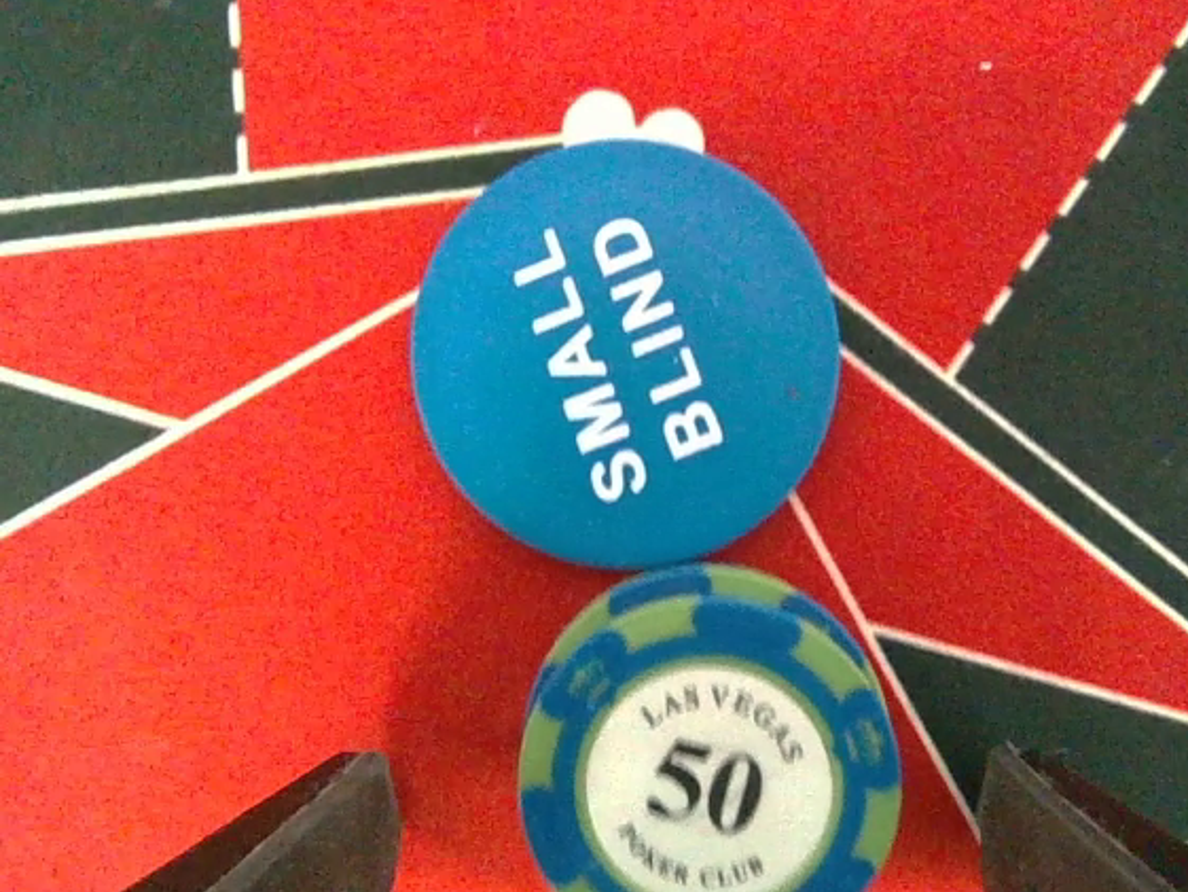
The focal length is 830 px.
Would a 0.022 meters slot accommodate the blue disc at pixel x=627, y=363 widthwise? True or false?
False

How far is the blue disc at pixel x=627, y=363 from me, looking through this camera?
Around 0.092 meters

